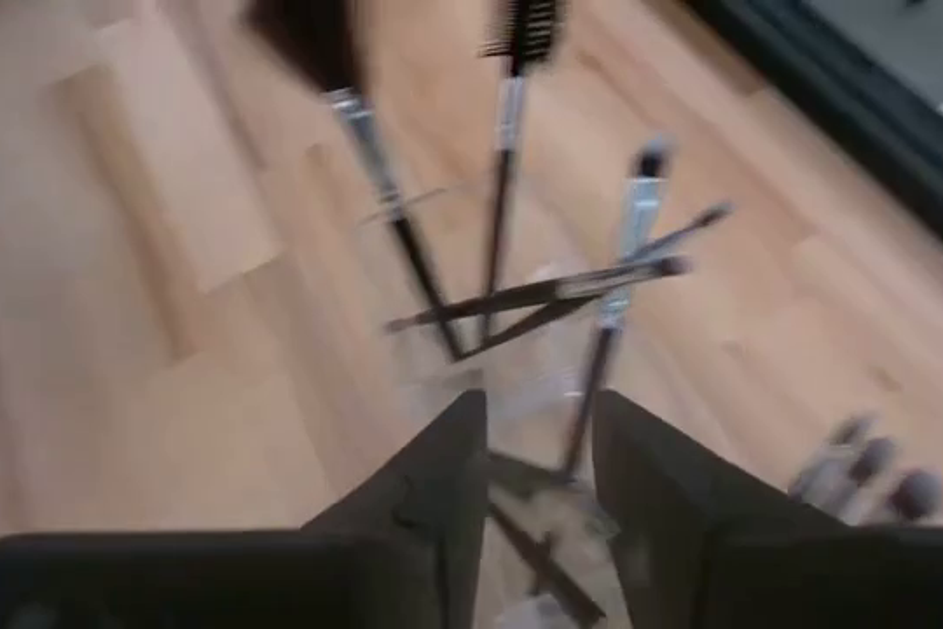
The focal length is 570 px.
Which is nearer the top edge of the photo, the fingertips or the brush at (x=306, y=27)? The brush at (x=306, y=27)
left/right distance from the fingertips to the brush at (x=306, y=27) Left 5.3 cm
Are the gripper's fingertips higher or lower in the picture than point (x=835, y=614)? Higher
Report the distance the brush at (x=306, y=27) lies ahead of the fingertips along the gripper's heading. 5.0 cm
